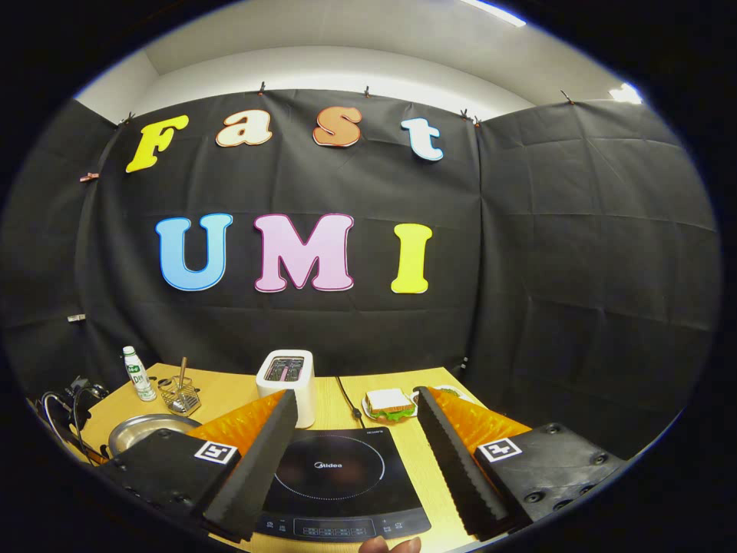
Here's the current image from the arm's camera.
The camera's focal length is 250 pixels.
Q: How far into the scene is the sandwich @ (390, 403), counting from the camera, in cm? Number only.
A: 55.8
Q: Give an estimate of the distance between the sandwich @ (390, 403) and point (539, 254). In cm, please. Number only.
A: 85.6
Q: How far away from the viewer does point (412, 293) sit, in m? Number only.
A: 1.020
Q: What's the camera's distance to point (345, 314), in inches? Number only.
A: 37.6
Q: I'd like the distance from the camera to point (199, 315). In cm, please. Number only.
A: 80.4
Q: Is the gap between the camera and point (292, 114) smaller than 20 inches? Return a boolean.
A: False
